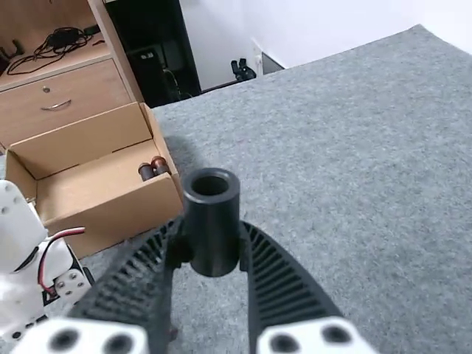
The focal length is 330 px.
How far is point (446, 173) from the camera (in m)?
0.369
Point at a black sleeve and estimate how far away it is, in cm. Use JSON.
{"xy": [212, 210], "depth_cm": 11.1}
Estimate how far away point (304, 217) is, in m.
0.364
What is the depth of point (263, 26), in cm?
138.1
